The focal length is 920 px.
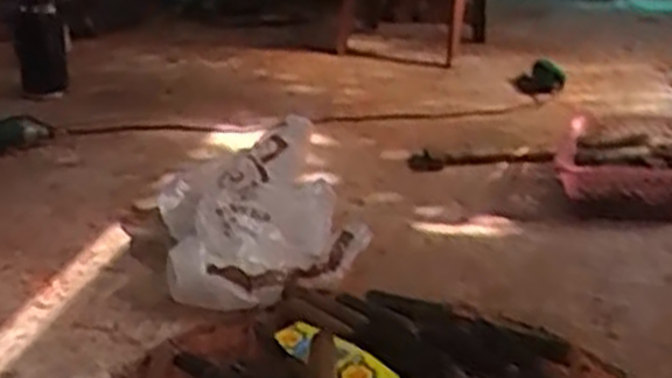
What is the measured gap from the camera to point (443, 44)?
239.1cm

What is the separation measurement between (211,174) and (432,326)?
44.1 centimetres

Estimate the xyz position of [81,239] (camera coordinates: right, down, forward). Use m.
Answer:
(-0.354, 0.070, 1.271)

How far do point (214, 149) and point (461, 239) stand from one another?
517mm

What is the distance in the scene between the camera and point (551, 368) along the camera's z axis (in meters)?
0.954

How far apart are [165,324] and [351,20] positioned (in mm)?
1534

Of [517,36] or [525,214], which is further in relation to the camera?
[517,36]

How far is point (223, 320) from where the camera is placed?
1033 millimetres

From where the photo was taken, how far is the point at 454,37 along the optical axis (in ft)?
7.769

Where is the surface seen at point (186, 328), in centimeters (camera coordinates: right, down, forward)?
(-17.0, 15.8, 104.0)

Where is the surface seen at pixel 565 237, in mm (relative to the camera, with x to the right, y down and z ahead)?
(347, 73, 1401)

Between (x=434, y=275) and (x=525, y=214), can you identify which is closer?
(x=434, y=275)

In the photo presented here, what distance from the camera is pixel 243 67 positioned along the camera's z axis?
2.391m

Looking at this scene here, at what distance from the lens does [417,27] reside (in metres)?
2.504

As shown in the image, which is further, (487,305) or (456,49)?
(456,49)

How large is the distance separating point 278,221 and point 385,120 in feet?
2.950

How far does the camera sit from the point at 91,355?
974 millimetres

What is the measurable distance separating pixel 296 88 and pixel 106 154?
2.104 ft

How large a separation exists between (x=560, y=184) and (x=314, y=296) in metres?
0.631

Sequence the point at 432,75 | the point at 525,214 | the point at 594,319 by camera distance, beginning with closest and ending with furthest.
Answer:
the point at 594,319, the point at 525,214, the point at 432,75

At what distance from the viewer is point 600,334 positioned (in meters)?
1.113

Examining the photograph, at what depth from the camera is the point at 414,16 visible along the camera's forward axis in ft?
8.442

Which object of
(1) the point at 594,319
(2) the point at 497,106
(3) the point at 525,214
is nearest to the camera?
(1) the point at 594,319
